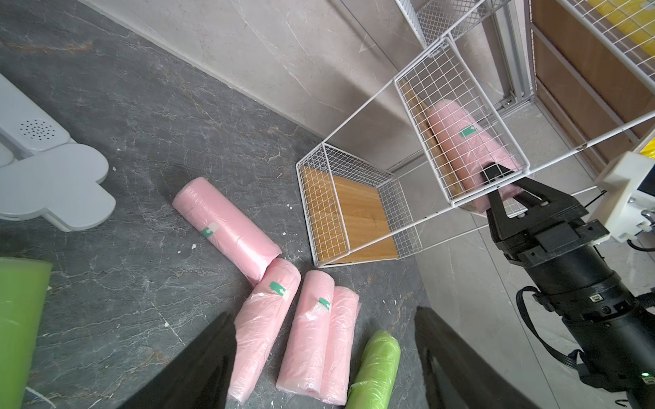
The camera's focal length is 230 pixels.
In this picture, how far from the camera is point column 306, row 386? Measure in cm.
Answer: About 25.1 centimeters.
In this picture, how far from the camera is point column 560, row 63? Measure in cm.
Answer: About 29.2 centimeters.
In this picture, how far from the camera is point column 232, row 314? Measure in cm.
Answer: About 27.2 centimeters.
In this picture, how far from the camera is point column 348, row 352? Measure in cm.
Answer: About 31.7 centimeters.
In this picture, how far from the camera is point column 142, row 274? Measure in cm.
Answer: About 22.8 centimeters.
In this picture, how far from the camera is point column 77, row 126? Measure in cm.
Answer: About 23.9 centimeters.
